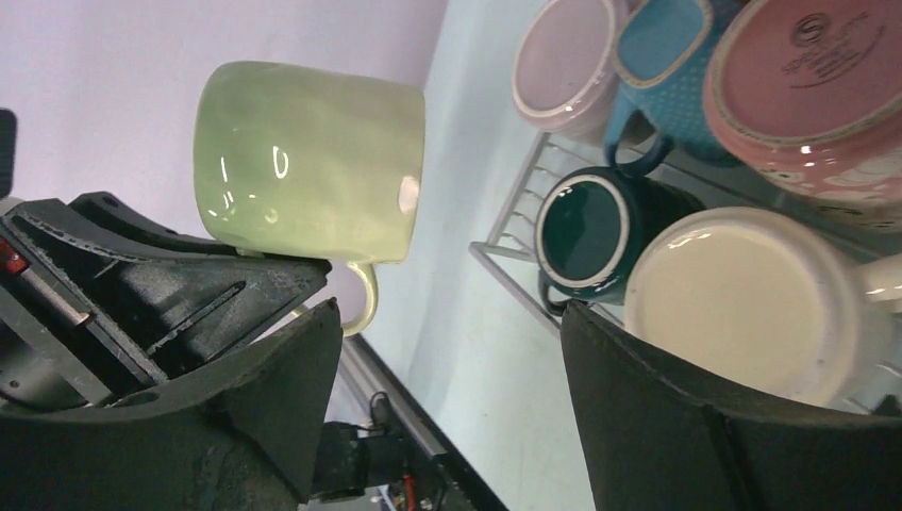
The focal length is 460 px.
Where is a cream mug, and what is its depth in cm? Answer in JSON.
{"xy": [308, 133], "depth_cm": 18.0}
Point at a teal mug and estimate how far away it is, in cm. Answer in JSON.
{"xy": [605, 212], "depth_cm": 26.6}
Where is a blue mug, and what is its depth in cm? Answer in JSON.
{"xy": [671, 32], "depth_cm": 22.7}
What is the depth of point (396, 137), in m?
0.19
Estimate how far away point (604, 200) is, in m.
0.27
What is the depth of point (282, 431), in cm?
9.8
